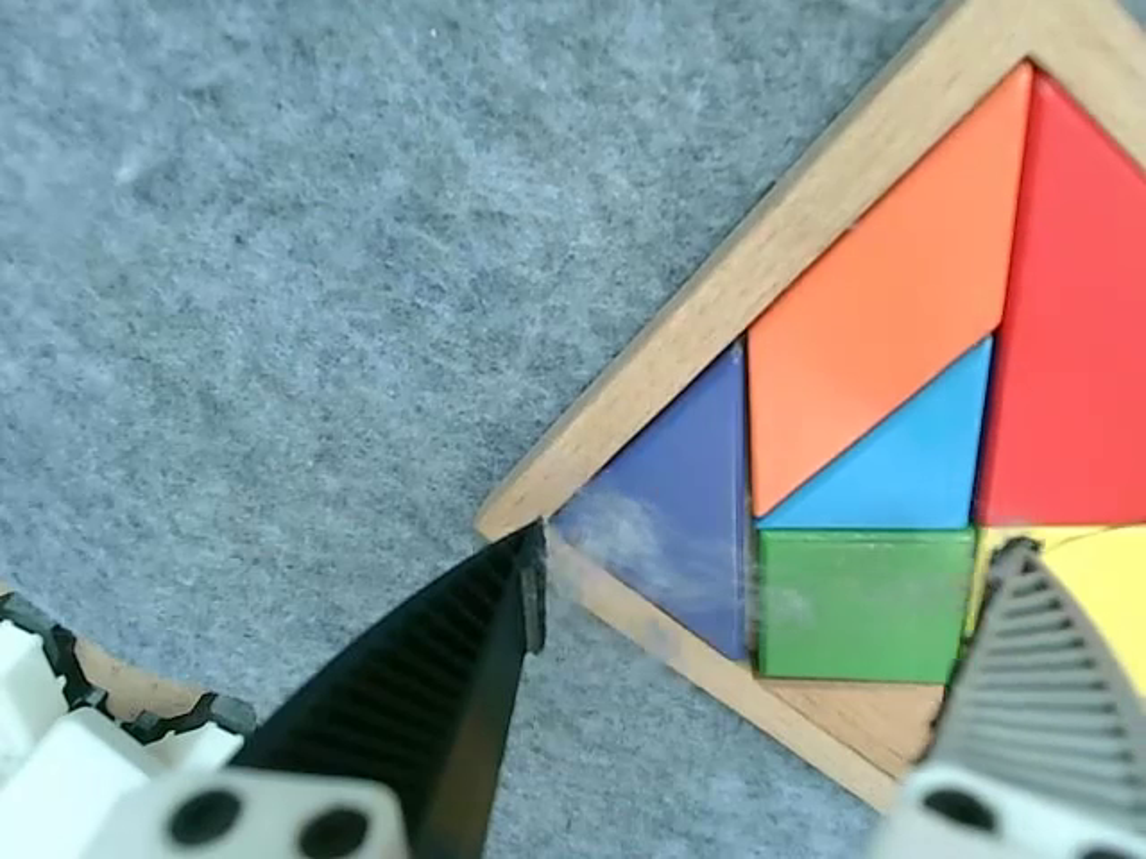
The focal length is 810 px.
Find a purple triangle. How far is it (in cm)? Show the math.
Position in the image: (681, 510)
Endpoints: (568, 501), (745, 501)
Span in the image = 745 - 568 = 177 px
Real span ≈ 3.1 cm
Distance from the camera = focal length × real span / span in the image = 810 × 3.1 / 177 = 14.2 cm
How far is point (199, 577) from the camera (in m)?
0.17
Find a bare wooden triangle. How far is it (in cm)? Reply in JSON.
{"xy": [878, 718], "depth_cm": 16.2}
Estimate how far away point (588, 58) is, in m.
0.12
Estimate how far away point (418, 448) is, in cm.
15.2
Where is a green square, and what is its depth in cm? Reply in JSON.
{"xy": [860, 600], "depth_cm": 14.6}
